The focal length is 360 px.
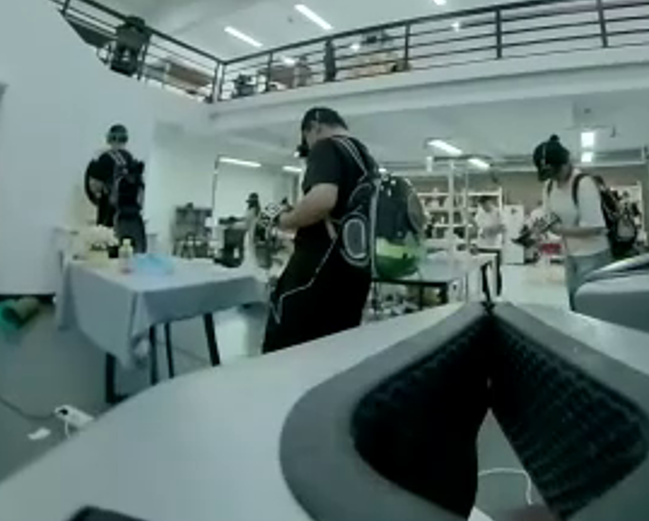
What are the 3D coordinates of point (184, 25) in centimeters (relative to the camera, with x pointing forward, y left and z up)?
(828.3, 389.6, 529.8)

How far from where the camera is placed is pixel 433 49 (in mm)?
4399

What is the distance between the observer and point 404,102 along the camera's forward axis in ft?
14.72

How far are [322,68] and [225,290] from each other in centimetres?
511.4

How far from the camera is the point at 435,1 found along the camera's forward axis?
20.590 feet

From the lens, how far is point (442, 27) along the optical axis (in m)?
4.23

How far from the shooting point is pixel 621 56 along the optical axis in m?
2.62

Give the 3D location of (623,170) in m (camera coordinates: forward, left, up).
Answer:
(5.442, -5.722, 1.410)

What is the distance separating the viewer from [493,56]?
386.9 cm

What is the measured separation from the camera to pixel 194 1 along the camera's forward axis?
7.86 meters

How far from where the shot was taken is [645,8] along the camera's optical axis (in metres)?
2.48

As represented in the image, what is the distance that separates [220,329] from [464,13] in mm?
4755

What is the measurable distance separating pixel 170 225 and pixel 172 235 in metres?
0.19

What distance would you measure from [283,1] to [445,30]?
16.112ft

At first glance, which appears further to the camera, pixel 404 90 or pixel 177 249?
pixel 177 249

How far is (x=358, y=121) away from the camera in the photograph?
17.645ft

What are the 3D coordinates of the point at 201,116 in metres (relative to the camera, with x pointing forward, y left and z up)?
(6.707, 2.357, 2.408)

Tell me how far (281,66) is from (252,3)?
2255mm

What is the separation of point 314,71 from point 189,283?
16.786 feet
